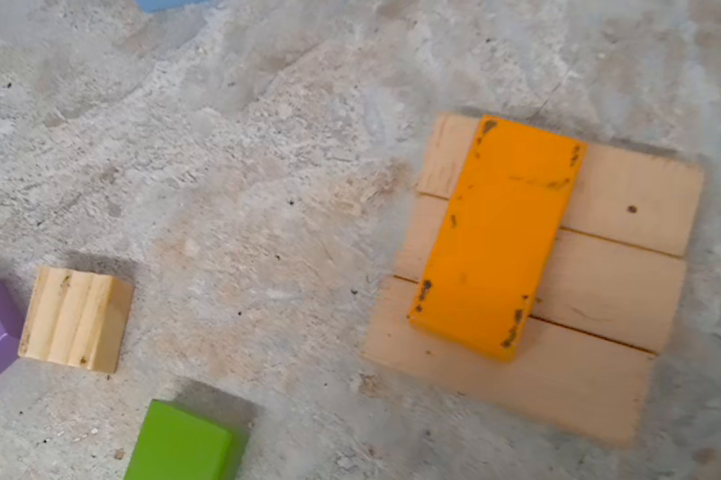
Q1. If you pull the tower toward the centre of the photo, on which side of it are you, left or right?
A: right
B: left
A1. B

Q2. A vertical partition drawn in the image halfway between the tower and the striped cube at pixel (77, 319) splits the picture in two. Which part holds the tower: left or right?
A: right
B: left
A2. A

